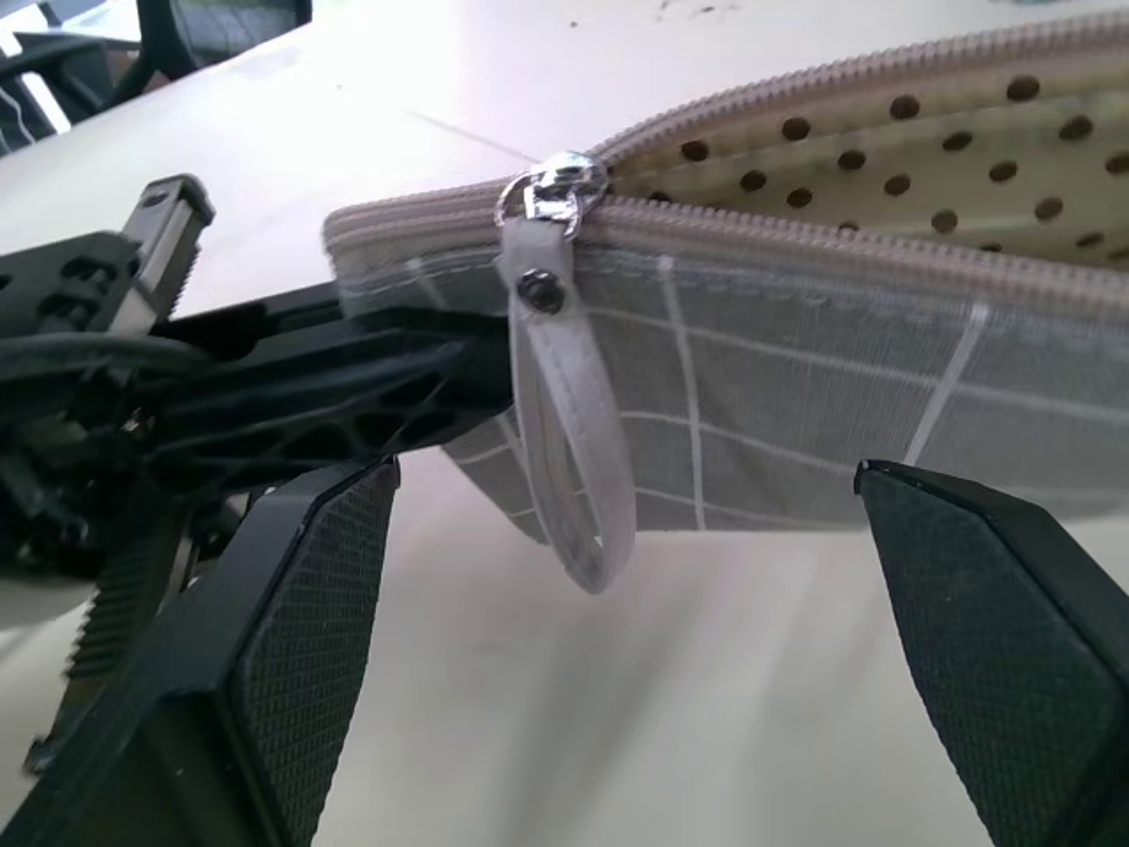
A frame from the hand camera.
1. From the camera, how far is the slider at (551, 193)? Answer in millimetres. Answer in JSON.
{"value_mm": 99}
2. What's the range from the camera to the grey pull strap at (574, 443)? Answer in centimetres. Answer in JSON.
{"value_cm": 11.1}
